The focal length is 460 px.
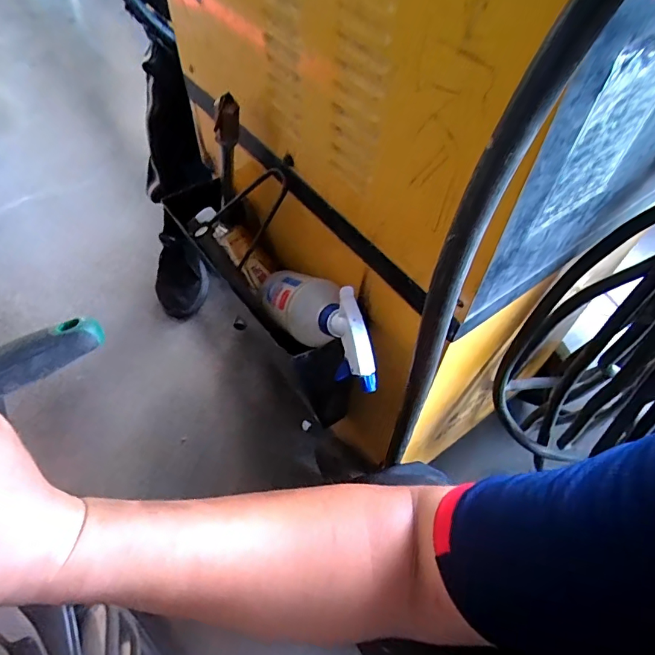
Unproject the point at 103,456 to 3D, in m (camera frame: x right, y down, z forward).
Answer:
(-0.430, 0.248, 0.887)

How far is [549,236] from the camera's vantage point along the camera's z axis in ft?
1.165

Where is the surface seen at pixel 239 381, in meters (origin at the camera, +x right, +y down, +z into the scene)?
(-0.186, 0.114, 0.979)

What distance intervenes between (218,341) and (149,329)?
0.551ft

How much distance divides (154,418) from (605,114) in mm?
886

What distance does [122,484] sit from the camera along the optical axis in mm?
871

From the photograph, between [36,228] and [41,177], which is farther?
[41,177]

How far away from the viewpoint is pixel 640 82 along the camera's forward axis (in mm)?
263

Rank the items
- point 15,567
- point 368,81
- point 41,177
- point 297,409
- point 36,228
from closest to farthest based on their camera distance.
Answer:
point 15,567, point 368,81, point 297,409, point 36,228, point 41,177

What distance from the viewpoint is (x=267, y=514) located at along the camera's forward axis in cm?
29.1

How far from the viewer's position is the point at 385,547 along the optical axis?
29.7 cm

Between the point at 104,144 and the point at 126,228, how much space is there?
0.453 meters

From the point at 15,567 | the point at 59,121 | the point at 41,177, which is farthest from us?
the point at 59,121

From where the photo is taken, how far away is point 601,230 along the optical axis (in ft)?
1.455

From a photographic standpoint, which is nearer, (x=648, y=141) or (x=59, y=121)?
(x=648, y=141)

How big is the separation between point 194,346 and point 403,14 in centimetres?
81.7

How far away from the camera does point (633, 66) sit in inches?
9.58

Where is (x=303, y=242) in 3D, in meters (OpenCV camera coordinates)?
(-0.027, -0.097, 0.528)

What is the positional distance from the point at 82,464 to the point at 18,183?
0.934m

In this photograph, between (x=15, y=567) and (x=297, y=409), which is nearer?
(x=15, y=567)

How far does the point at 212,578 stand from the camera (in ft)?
0.848

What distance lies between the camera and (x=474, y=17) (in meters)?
0.241

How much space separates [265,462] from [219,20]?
72.8 centimetres
